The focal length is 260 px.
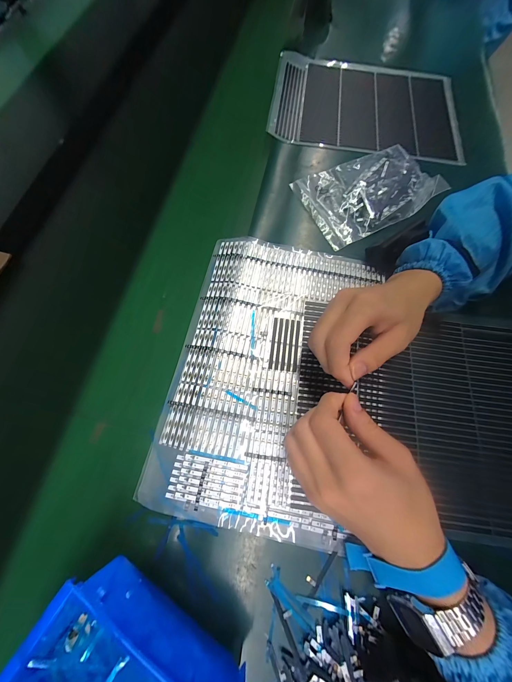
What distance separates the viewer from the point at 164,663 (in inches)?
6.20

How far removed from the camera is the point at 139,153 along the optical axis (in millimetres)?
1253

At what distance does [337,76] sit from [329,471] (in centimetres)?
68.7

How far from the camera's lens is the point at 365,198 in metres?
0.35

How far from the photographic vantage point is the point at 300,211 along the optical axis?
1.168ft

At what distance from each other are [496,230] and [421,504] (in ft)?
0.95

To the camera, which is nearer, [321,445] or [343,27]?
[321,445]

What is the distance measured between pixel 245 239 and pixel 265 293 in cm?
8.1

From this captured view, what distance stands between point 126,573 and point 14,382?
32.4 cm

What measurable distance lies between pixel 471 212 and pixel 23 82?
108.4cm

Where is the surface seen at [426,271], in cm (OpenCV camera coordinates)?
(17.3, -7.0, 26.2)

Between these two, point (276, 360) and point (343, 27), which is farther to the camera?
point (343, 27)

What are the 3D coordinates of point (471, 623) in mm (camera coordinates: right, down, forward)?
(137, 181, 164)

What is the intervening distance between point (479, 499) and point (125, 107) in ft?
5.26

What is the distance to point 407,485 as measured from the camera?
0.18 m

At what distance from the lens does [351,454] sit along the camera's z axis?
6.82 inches

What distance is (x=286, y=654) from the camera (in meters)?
0.21

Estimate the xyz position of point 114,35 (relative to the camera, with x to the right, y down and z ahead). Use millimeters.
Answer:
(-524, -1132, 954)

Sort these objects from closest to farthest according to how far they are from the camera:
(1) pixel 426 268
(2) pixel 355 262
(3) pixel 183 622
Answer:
(3) pixel 183 622
(1) pixel 426 268
(2) pixel 355 262

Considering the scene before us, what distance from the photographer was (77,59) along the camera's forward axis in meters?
0.89

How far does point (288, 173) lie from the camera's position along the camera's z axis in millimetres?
385

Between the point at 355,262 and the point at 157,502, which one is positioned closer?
the point at 157,502

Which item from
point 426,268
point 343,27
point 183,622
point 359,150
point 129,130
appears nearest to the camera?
point 183,622
